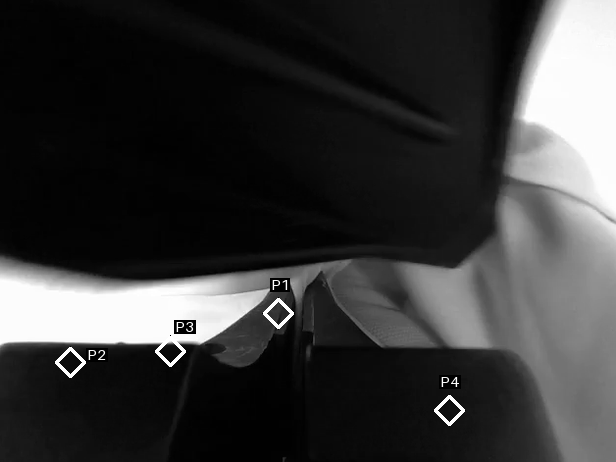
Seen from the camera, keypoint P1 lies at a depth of 4 inches.
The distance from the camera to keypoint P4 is 1 inch.
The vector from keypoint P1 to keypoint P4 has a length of 3 inches.
